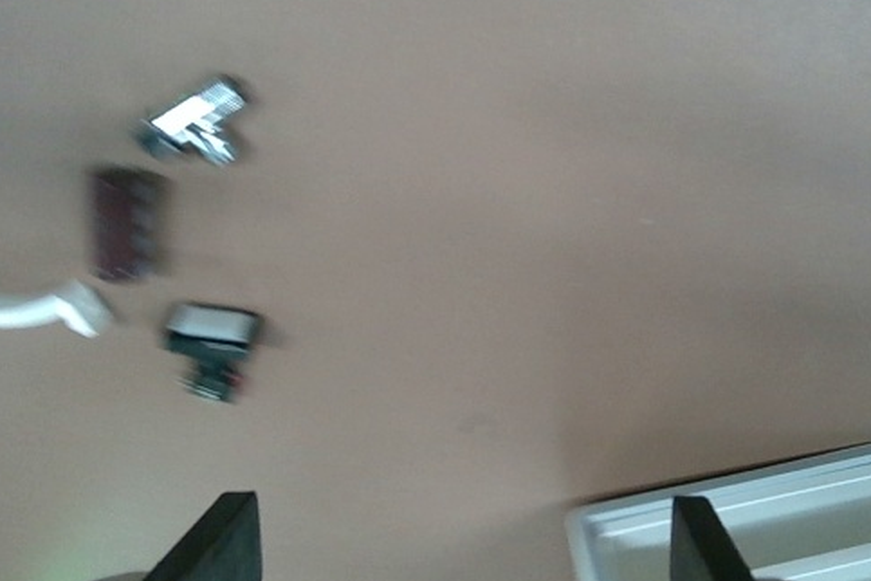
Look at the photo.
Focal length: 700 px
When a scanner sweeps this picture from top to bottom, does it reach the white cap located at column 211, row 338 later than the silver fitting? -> yes
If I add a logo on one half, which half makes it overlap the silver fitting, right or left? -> left
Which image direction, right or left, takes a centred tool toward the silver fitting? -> left
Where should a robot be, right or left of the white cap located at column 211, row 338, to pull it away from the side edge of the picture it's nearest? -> right
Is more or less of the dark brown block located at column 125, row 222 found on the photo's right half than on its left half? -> less
